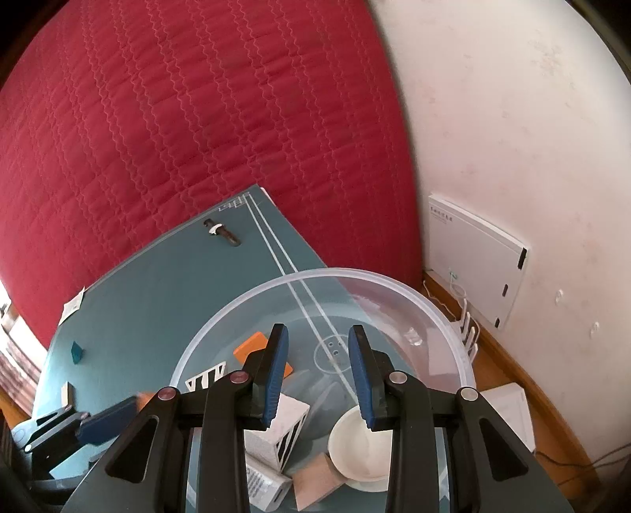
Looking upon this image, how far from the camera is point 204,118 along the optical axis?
0.464 meters

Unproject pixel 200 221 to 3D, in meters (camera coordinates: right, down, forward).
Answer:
(-0.271, -0.108, 0.520)

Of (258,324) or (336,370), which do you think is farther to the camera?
(258,324)

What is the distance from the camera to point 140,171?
46.5 cm

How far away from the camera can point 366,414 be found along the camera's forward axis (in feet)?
0.228

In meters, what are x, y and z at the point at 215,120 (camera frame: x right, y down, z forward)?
(-0.244, -0.357, 0.478)

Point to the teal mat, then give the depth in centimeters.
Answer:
(157, 292), 34.7 centimeters

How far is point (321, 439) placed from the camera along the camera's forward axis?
5.40 inches

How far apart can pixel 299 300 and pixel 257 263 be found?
11.9cm

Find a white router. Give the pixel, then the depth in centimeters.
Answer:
[470, 333], 72.9 centimeters

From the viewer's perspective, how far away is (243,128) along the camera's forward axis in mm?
512

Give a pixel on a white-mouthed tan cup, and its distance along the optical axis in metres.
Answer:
(363, 450), 0.112 metres

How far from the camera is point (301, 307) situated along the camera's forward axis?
23.0cm

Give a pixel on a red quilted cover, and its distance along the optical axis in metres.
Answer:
(177, 118), 0.438 metres

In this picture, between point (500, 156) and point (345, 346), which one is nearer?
point (345, 346)

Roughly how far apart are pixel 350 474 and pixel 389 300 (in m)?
0.132

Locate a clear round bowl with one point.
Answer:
[223, 314]

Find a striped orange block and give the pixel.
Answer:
[252, 347]

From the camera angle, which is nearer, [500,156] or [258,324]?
[258,324]

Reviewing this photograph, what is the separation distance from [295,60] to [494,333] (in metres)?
1.030

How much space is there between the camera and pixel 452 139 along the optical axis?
0.529 meters

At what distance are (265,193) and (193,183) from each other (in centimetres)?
20.5

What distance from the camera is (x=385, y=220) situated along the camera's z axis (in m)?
0.794
